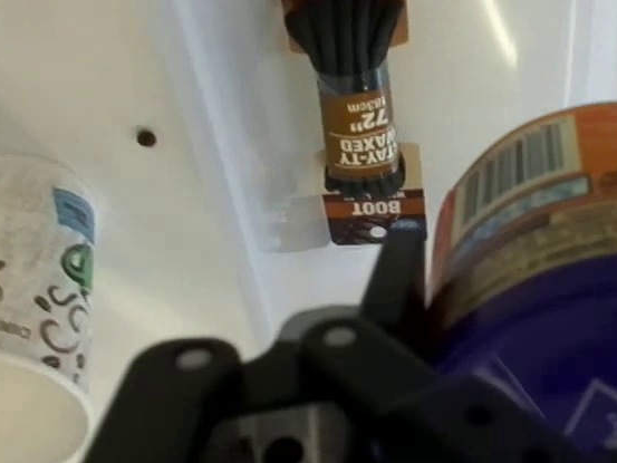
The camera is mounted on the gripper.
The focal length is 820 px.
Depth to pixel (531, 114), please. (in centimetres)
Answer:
about 37.4cm
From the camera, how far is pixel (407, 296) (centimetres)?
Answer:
about 13.1cm
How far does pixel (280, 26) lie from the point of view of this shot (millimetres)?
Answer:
about 339mm
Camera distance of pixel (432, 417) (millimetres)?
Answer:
about 91mm
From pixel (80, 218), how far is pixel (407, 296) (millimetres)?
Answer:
about 286mm
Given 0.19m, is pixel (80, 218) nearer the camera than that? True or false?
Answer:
false
